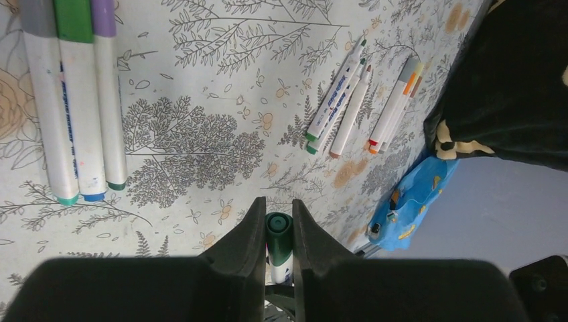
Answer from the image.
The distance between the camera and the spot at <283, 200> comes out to 13.3 inches.
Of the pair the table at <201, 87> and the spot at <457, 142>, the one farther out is the spot at <457, 142>.
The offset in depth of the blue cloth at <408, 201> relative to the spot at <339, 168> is 7.8 inches.
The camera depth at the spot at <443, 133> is 21.4 inches.
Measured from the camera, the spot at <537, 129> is 17.1 inches away.
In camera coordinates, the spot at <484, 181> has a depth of 25.9 inches.
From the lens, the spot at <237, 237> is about 3.5 inches away.
